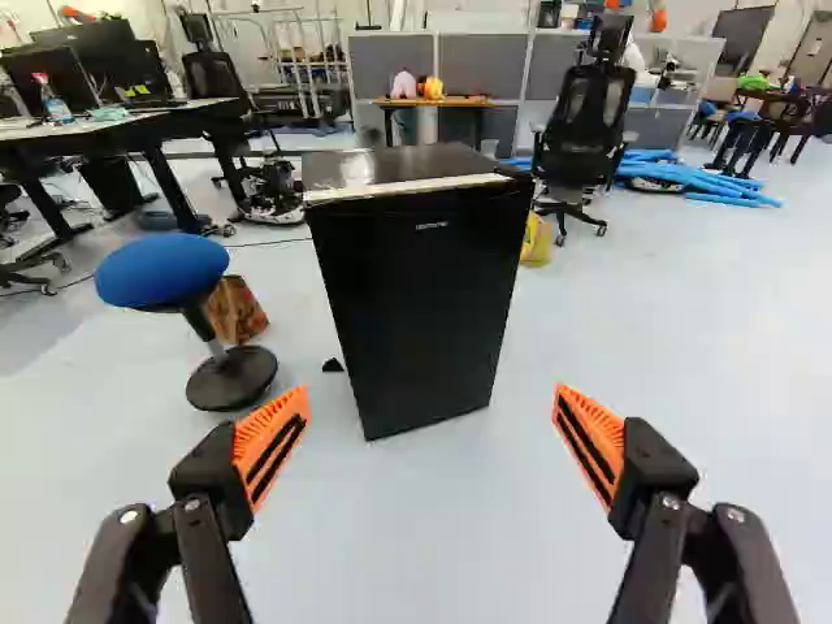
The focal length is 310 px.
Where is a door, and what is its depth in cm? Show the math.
Position in the image: (419, 319)
Opposite edges: (336, 325), (513, 281)
Size in pixels = sqrt((513 - 336)^2 + (325 - 281)^2) = 182 px
True size ≈ 43.9 cm
Depth = focal length * true size / size in pixels = 310 * 43.9 / 182 = 74.8 cm
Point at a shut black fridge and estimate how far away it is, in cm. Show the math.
Position in the image: (416, 267)
Opposite edges: (329, 303), (519, 252)
Size in pixels = sqrt((519 - 329)^2 + (303 - 252)^2) = 197 px
True size ≈ 44.2 cm
Depth = focal length * true size / size in pixels = 310 * 44.2 / 197 = 69.6 cm
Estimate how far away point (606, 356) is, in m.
1.30
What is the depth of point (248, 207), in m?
2.38
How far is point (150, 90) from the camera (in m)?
1.73
